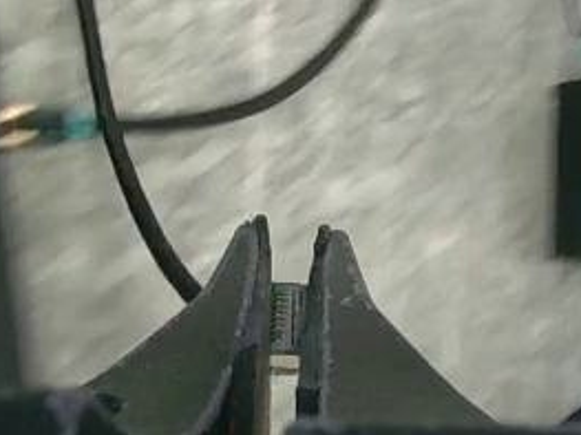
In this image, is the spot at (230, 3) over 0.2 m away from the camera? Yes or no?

yes

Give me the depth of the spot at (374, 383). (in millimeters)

83 mm

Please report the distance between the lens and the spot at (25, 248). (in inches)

11.9 in

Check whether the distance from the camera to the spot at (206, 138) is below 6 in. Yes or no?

no

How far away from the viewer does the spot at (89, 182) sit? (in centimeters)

31.7 cm

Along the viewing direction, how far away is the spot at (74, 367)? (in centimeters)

31.3 cm

